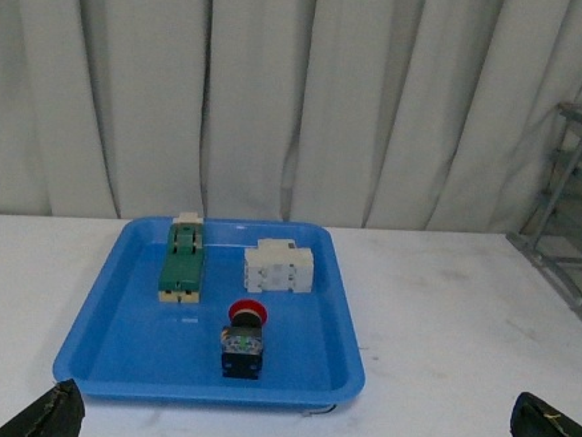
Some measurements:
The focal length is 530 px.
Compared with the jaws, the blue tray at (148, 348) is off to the left.
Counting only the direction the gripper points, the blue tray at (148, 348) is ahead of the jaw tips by 33.5 cm.
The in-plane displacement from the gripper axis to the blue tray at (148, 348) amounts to 9.8 cm left and 25.1 cm down.
